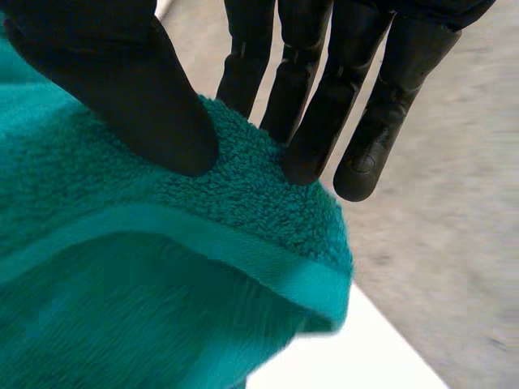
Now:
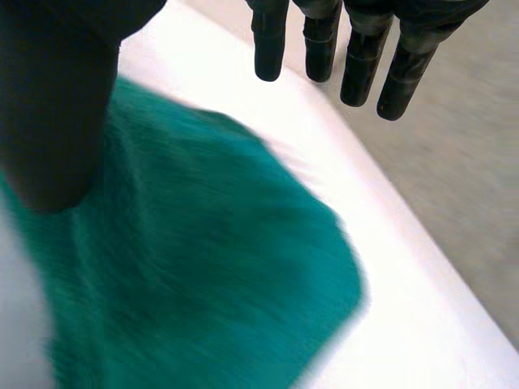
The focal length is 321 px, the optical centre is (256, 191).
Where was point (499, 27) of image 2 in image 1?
out of view
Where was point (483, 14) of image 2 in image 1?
out of view
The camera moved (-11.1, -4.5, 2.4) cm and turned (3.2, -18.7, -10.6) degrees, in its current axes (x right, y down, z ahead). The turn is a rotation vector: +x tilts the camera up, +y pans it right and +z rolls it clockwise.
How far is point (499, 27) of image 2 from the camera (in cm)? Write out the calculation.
Same point in image 1: out of view, so can't triangulate
Depth ≈ 59.6 cm
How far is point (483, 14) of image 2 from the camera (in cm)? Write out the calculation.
Same point in image 1: out of view, so can't triangulate
Depth ≈ 62.0 cm
